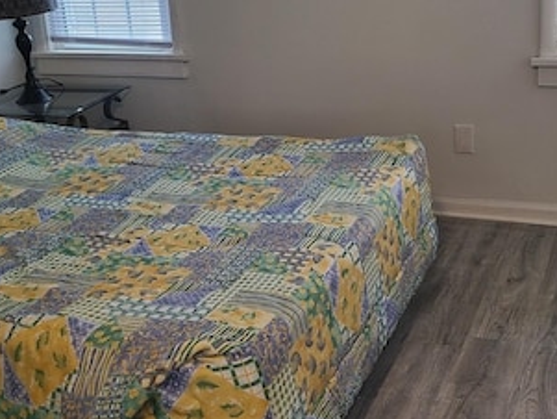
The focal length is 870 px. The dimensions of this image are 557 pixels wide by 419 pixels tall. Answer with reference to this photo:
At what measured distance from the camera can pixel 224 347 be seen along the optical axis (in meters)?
1.88

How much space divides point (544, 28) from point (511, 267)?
3.05 feet

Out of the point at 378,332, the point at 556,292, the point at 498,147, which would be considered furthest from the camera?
the point at 498,147

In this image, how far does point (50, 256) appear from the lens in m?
2.43

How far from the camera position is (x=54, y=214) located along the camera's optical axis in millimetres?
2737

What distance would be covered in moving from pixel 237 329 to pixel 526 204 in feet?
6.63

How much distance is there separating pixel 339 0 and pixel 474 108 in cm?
71

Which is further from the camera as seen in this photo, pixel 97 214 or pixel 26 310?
pixel 97 214

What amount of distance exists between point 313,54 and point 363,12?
30cm

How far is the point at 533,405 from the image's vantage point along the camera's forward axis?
242cm

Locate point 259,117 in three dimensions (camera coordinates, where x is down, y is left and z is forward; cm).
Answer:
(-42, 8, 394)

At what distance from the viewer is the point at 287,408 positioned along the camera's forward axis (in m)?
1.94

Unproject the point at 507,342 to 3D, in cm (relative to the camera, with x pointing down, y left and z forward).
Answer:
(41, -72, 273)

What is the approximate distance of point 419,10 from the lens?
3.48 m

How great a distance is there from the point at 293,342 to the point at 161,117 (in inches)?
91.7

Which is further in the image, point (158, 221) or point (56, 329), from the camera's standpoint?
point (158, 221)

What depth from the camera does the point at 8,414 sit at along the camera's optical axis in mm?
2045

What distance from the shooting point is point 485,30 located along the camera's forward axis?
11.2 ft

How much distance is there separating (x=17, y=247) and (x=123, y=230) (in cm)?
30

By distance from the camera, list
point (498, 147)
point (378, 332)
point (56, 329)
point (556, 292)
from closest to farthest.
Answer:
point (56, 329) → point (378, 332) → point (556, 292) → point (498, 147)

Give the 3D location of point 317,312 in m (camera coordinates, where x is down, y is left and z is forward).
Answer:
(0.25, -0.09, 2.12)

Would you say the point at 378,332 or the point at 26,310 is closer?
the point at 26,310

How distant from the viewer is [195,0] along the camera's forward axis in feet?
12.6
